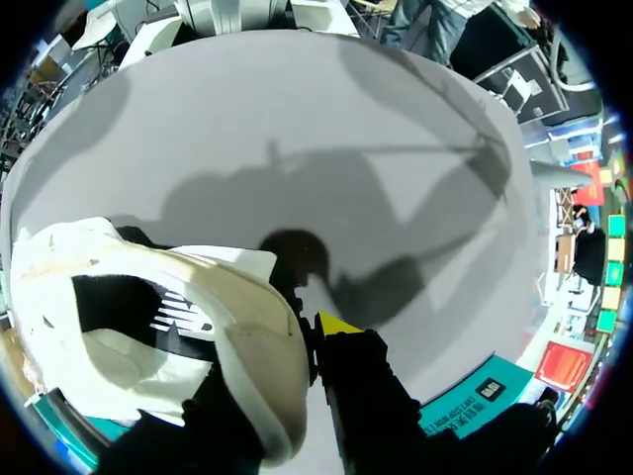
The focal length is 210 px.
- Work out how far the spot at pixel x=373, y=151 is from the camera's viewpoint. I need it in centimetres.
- ~20.8 cm.
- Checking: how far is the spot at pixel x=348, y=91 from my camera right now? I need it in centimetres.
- ~20.2 cm.
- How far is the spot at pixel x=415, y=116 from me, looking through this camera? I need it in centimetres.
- ~22.0 cm.
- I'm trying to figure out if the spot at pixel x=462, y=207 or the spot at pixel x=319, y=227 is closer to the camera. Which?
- The spot at pixel x=319, y=227.
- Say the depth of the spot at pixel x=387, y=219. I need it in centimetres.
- ~21.2 cm.
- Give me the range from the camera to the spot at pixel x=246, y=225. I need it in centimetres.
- ~18.5 cm.
